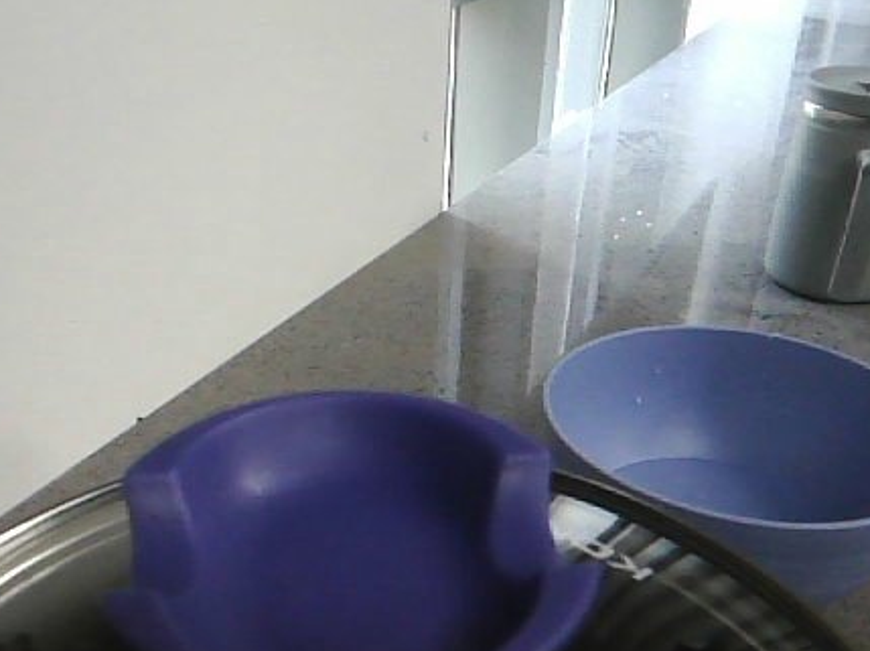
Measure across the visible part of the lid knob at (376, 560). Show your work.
True size ≈ 5.2 cm
Edge pixels: (132, 560), (566, 560)
Size in the image = 566 - 132 = 434 px
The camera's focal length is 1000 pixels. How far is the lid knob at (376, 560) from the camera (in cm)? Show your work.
Depth = focal length · true size / size in the image = 1000 · 5.2 / 434 = 12.0 cm
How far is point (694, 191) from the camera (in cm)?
79.2
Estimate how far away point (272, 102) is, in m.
0.527
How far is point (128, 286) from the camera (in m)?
0.469
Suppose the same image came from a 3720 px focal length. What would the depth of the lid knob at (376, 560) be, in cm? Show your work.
Depth = focal length · true size / size in the image = 3720 · 5.2 / 434 = 44.6 cm
